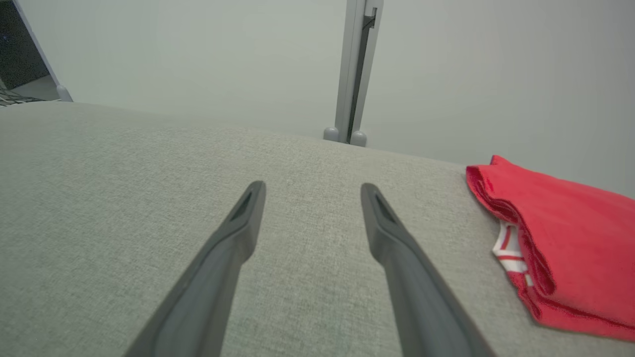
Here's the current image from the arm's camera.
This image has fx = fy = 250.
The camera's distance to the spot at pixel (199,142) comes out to 11.7 inches.
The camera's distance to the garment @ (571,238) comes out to 6.6 inches.
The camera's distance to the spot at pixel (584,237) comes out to 6.6 inches.
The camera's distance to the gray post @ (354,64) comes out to 20.0 inches.
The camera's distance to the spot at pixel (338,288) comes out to 6.1 inches.
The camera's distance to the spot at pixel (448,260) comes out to 7.0 inches.
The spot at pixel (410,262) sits 2.7 inches from the camera.
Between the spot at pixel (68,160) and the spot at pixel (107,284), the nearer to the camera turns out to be the spot at pixel (107,284).
